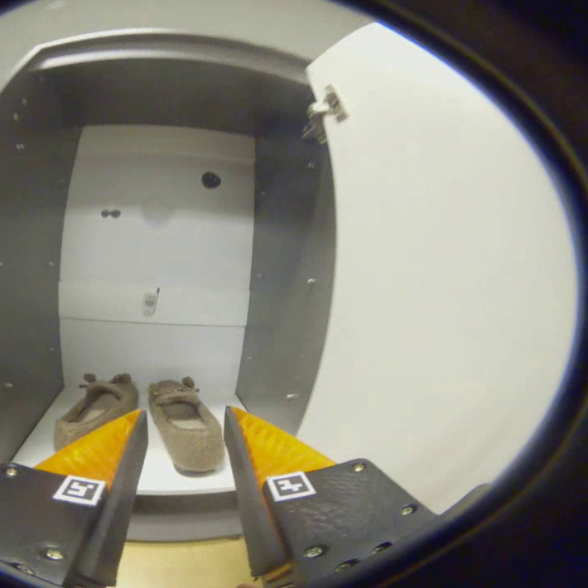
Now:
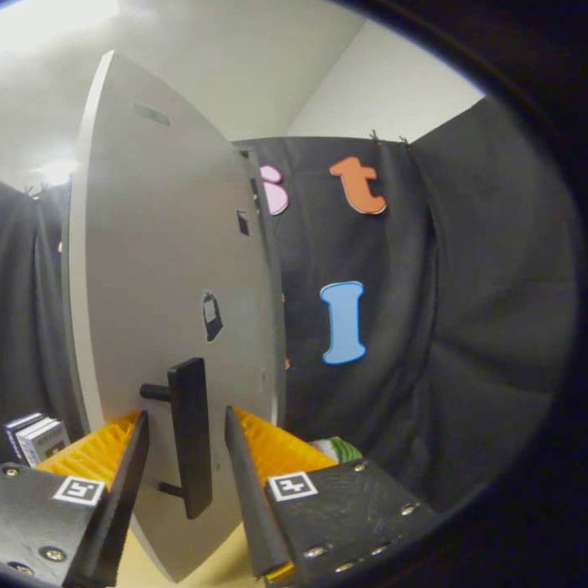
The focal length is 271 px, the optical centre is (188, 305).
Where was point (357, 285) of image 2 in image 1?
hidden
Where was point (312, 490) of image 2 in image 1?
on the gripper
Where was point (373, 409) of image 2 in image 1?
hidden
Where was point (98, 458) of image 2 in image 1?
on the gripper
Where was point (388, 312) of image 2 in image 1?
hidden
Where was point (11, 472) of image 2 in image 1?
on the gripper
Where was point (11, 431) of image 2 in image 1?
out of view
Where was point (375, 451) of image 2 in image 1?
hidden
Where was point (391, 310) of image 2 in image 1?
hidden
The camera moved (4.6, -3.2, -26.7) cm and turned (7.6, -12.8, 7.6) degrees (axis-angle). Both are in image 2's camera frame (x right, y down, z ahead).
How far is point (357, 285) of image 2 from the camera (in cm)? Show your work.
Same point in image 1: hidden, so can't triangulate
Depth ~ 78.2 cm
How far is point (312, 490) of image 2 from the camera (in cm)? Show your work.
Same point in image 1: it moves with the camera, so can't triangulate
Depth ~ 5.7 cm
